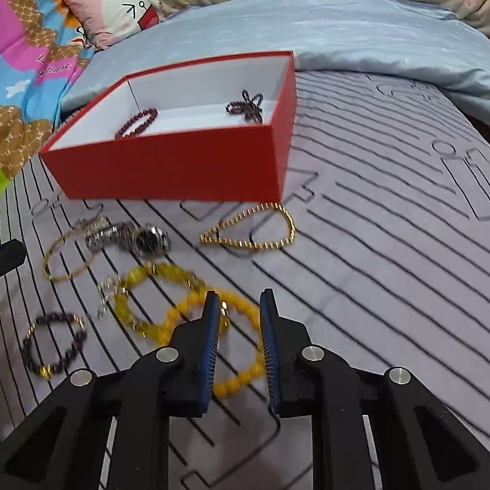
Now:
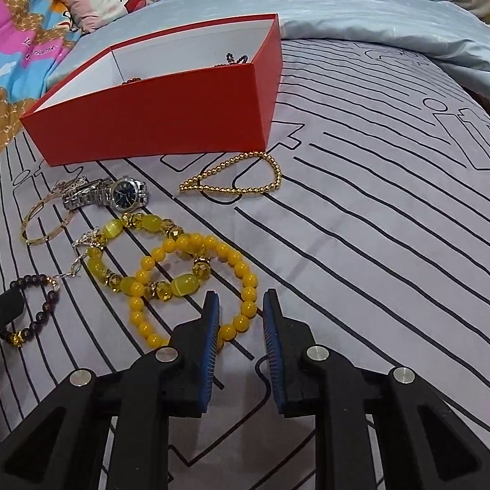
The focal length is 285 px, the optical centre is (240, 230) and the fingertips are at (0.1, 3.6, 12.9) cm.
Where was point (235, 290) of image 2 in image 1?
[252, 340]
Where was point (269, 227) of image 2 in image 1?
[284, 283]
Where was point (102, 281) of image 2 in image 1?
[129, 326]
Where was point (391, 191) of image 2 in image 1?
[396, 247]
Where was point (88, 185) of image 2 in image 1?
[110, 226]
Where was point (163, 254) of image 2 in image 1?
[187, 306]
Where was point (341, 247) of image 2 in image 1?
[348, 304]
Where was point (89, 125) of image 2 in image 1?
[109, 168]
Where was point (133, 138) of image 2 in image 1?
[152, 182]
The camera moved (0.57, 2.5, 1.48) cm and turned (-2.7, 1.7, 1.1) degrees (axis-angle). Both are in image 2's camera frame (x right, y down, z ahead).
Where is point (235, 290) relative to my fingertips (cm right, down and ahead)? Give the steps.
In image 1: (252, 340)
Lens distortion: too large to triangulate
Estimated depth ≈ 13.8 cm
Right of the camera = (x − centre x) × depth / focal length = (235 − 240) × 13.8 / 285 = -0.2 cm
Down from the camera = (y − centre y) × depth / focal length = (290 − 230) × 13.8 / 285 = 2.9 cm
From the fingertips = (right, down, depth) − fingertips = (-0.2, 2.9, 13.8) − (0.1, 3.6, 12.9) = (-0.3, -0.7, 0.9) cm
Between the fingers? maybe
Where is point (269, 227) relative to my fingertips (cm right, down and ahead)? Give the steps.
In image 1: (284, 283)
Lens distortion: small
With the camera's turn undone = (284, 283) rotated by (2.7, -1.7, -1.1) degrees = (276, 268)
Parallax in y = 268 − 227 = 41 px
Pixels from centre = 268 − 230 = 38 px
Depth = (focal length × move down − pixels from centre × move ahead) / parallax = (285 × 2.5 − 38 × 1.48) / 41 = (712.5 − 56.24) / 41 = 656.26 / 41 = 16.0 cm
Right of the camera = (x − centre x) × depth / focal length = (269 − 240) × 16.0 / 285 = 1.6 cm
Down from the camera = (y − centre y) × depth / focal length = (227 − 230) × 16.0 / 285 = -0.2 cm
From the fingertips = (right, down, depth) − fingertips = (1.6, -0.2, 16.0) − (0.1, 3.6, 12.9) = (1.5, -3.8, 3.1) cm
Between the fingers? no
